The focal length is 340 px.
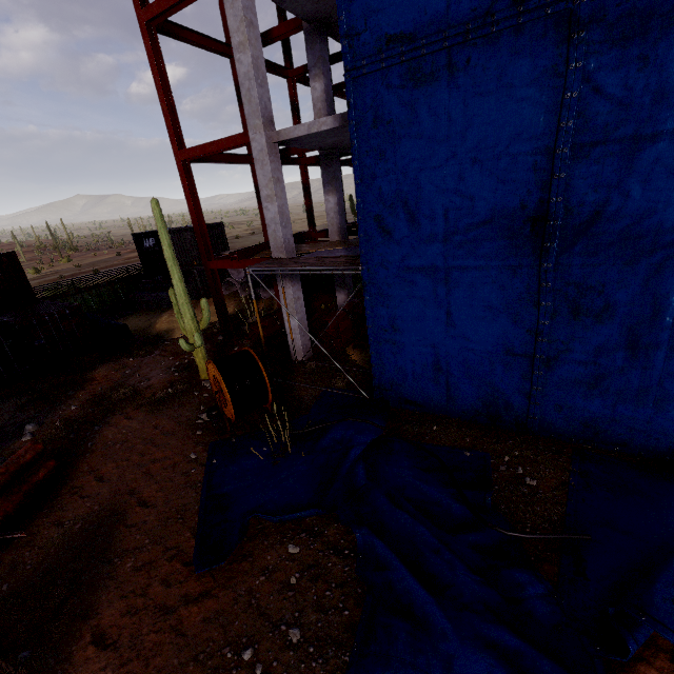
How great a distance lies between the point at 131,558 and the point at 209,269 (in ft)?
34.2

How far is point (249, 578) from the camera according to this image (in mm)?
5645

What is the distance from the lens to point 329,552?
590cm

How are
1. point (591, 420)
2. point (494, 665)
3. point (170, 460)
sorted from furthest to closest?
1. point (170, 460)
2. point (591, 420)
3. point (494, 665)

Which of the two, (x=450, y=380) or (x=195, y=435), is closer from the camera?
(x=450, y=380)

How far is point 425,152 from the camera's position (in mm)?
6742

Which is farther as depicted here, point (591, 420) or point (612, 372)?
point (591, 420)

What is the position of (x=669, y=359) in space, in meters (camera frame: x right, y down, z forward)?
(6.04, 0.41, 6.12)

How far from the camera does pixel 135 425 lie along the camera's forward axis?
10.2m

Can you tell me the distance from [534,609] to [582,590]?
840mm

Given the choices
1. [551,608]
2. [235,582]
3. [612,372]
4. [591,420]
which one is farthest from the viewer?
[591,420]

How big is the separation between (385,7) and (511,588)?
992cm

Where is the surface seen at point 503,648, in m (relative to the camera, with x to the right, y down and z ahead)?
(2.13, 3.97, 4.30)

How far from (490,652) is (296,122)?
21.0 m

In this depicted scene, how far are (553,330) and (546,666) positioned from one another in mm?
5317

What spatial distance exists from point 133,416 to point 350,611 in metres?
8.97

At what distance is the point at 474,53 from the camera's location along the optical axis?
5.80 meters

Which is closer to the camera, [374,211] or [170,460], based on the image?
[374,211]

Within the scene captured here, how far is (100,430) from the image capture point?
10180 mm

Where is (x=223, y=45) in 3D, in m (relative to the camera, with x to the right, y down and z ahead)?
(-4.61, -11.85, 13.71)

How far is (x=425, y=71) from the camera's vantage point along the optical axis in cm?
623

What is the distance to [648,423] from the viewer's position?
6684mm

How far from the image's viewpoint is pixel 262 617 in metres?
5.08
